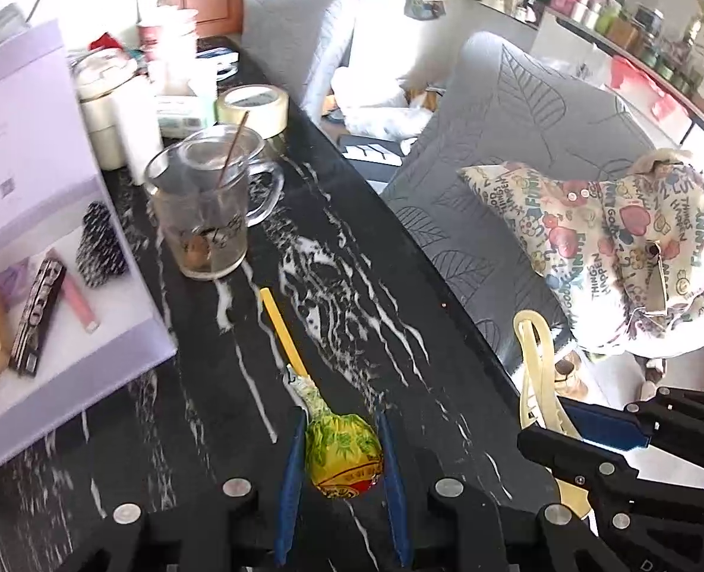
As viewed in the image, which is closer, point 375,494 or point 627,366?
point 375,494

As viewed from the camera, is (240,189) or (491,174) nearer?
(240,189)

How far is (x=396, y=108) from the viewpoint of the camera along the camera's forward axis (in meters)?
1.796

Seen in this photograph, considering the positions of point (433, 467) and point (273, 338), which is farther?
point (273, 338)

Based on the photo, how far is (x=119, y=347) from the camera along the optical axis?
0.227 meters

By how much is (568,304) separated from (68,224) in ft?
1.872

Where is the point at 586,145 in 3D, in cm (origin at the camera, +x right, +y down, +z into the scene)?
(30.5, -19.1, 38.2)

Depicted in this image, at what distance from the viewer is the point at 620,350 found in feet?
1.146

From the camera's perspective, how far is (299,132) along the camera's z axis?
50.7cm

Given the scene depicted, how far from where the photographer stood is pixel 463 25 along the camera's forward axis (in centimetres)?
176.4

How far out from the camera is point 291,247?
1.202 ft

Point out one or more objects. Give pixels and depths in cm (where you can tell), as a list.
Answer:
- glass mug [210,207]
- open lilac box [43,253]
- black marbled table [371,290]: 34.8 cm
- tape roll [255,108]

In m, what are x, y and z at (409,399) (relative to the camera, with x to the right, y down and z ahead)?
(0.048, 0.093, 0.287)

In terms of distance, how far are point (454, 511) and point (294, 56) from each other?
0.736m

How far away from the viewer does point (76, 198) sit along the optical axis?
1.034 ft

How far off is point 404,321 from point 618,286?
9.41 inches

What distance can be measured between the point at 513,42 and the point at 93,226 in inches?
85.03

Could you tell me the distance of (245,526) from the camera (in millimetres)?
65
